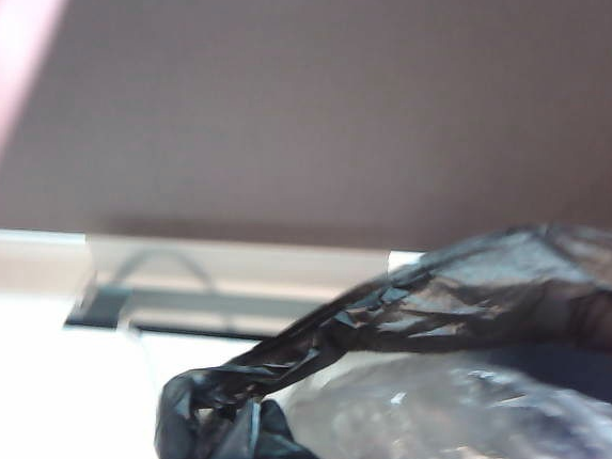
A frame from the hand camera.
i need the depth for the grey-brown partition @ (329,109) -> 46.4 cm.
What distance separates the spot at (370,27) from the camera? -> 40.6 cm.
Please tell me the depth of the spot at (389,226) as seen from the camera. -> 55.6 cm.
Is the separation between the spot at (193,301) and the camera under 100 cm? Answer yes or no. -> Yes.
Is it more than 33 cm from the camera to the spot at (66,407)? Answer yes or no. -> Yes.
